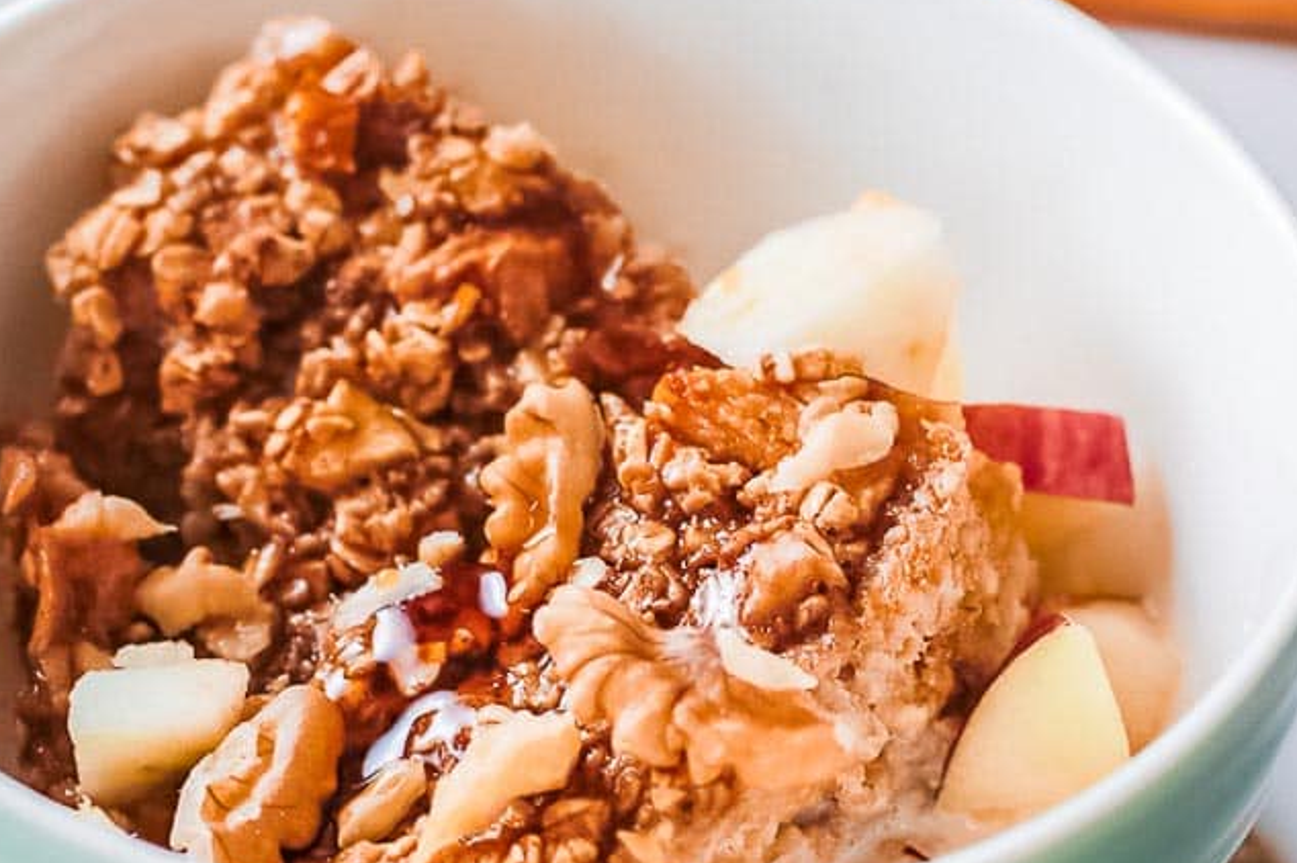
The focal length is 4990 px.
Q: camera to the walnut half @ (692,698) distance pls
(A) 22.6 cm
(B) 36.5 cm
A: B
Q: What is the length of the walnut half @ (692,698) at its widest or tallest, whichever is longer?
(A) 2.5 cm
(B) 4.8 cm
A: A
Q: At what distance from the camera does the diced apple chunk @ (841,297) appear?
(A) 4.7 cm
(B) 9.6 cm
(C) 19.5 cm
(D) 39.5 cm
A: D
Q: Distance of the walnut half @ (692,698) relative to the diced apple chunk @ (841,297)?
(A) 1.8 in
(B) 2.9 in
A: A
